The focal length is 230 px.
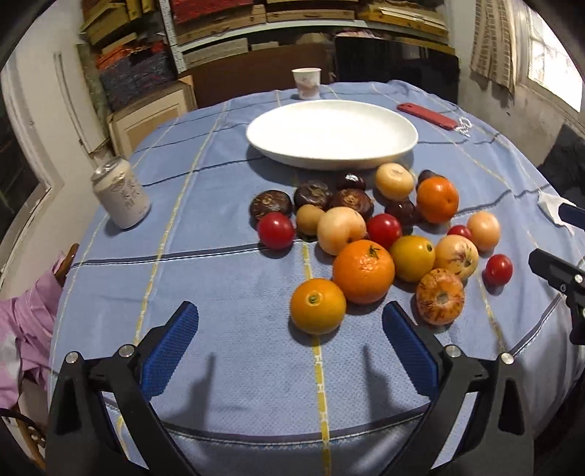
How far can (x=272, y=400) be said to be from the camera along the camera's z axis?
0.398 ft

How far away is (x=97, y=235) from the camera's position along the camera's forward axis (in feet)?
0.835

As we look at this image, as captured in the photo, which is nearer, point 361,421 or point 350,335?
point 361,421

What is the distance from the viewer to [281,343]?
14.8 centimetres

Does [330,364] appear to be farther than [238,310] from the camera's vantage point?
No

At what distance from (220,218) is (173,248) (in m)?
0.063

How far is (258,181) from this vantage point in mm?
275

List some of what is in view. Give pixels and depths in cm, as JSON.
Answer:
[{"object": "empty white plate", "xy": [332, 134], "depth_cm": 33.1}, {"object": "drink can", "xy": [121, 198], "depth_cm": 22.4}, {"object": "big orange", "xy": [363, 272], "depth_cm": 14.2}, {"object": "small orange", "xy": [317, 306], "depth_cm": 12.9}]

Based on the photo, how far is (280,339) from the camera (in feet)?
0.492

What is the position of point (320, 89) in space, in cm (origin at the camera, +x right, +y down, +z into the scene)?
(9.1, -44.3, 54.3)

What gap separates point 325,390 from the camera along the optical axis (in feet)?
0.400

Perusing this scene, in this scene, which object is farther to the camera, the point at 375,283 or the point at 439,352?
the point at 375,283

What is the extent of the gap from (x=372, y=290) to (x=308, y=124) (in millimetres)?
326

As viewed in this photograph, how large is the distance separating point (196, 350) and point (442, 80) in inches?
74.44

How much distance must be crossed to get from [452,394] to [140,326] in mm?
225

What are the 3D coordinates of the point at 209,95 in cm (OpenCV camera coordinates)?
(-47.6, -87.1, 107.4)

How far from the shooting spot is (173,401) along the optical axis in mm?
120

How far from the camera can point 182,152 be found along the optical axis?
0.378 meters
